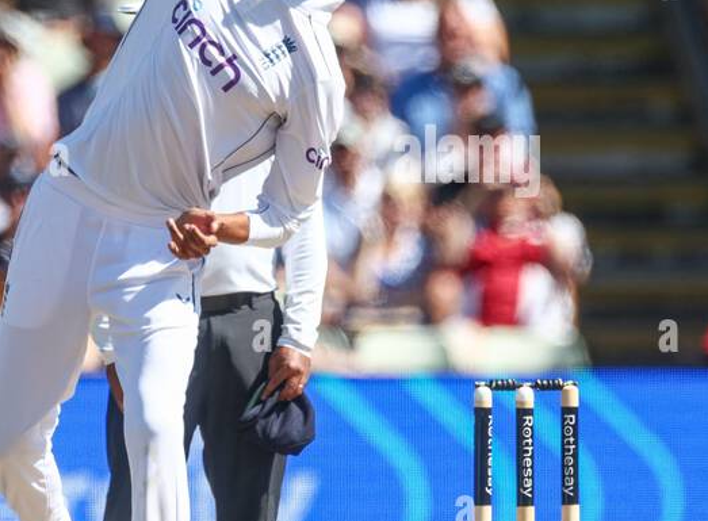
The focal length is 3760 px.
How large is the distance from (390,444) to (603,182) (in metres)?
6.70

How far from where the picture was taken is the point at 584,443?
1734cm

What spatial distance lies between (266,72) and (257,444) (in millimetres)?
1211

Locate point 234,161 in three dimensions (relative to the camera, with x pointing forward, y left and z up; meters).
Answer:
(10.82, 0.34, 0.28)

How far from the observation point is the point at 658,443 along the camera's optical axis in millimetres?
17365

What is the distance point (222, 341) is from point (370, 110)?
28.8ft

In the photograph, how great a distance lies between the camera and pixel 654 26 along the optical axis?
24860 millimetres

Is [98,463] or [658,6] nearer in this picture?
[98,463]

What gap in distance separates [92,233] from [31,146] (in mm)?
9170

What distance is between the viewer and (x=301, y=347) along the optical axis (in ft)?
36.1

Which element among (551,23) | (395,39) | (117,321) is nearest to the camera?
(117,321)

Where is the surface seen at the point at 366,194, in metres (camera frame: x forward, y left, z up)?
(19.49, -0.06, 0.34)

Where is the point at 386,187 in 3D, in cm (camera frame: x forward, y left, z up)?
(1967, -17, 38)

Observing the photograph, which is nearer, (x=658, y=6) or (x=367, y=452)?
(x=367, y=452)

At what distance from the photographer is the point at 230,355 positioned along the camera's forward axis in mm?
11262

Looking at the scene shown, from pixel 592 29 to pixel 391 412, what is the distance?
7.95 metres

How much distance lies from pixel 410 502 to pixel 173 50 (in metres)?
6.91

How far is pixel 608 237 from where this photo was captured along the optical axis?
909 inches

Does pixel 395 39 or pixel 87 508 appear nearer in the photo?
pixel 87 508

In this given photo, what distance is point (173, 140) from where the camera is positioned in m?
10.7

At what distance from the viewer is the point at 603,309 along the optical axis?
2277 centimetres

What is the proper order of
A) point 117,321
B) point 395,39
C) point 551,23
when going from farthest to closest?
point 551,23
point 395,39
point 117,321

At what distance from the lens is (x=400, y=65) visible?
20664 millimetres
